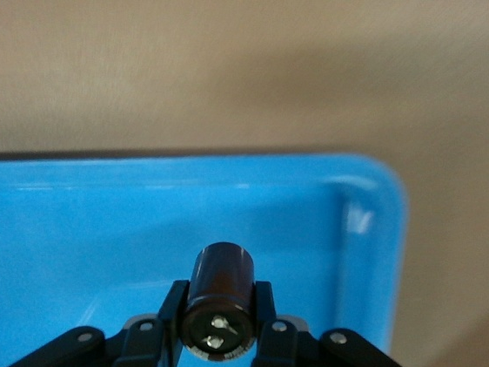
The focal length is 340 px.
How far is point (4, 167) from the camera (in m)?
0.178
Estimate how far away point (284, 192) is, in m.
0.212
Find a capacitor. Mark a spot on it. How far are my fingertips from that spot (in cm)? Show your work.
Where the fingertips would meet: at (220, 312), depth ≈ 16.4 cm
Capacitor: at (220, 288), depth ≈ 13.0 cm
Ahead = object depth - fingertip depth = 13.0 - 16.4 = -3.4 cm
Right of the fingertips ≈ 0.2 cm
Down from the fingertips ≈ -2.2 cm
Straight-line distance = √(ahead² + right² + down²) = √((-3.4)² + 0.2² + (-2.2)²) = 4.1 cm
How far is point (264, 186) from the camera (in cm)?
21.1
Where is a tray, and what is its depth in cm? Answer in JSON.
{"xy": [90, 234], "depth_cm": 22.2}
